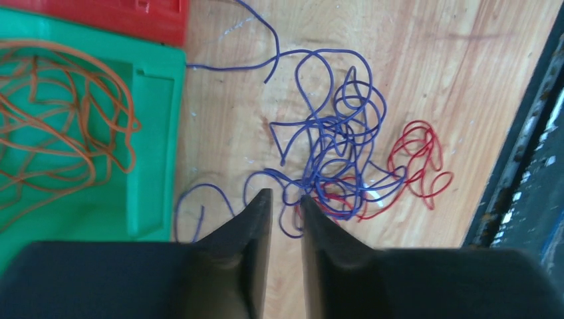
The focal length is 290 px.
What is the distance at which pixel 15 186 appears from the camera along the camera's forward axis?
173 mm

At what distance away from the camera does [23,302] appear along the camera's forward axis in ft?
0.099

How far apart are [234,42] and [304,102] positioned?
0.199 feet

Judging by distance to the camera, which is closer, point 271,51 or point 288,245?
point 271,51

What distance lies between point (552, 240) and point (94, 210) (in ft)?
1.354

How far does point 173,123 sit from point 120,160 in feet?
0.187

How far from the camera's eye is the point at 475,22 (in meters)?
0.207

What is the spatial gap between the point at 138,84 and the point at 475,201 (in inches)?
11.15

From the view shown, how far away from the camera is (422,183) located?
0.243m

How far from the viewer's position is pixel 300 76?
19.7 centimetres

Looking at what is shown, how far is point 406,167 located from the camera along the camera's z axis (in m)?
0.235

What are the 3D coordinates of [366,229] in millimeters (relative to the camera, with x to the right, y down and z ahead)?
(68, 58, 248)

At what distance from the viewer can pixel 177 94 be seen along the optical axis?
6.16 inches

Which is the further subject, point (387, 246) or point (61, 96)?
point (387, 246)

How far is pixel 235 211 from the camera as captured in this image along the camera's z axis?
0.220 m

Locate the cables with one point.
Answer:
[338, 153]

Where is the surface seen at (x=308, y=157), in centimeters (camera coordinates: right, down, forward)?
(1.6, -0.3, 21.7)

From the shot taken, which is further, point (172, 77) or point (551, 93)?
point (551, 93)
